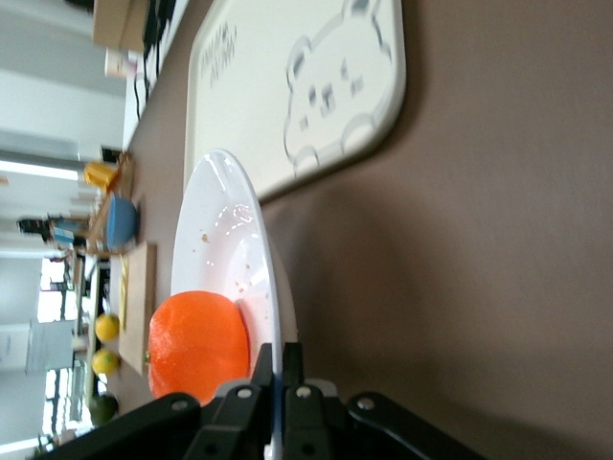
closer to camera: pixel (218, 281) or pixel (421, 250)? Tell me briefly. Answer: Pixel (421, 250) is closest.
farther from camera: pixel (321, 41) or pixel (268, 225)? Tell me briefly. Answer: pixel (268, 225)
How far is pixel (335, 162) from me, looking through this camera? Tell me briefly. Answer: 227 millimeters or so.
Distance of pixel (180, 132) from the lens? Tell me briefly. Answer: Maybe 596 millimeters.
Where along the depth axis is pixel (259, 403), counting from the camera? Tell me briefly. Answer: Depth: 114 millimeters.
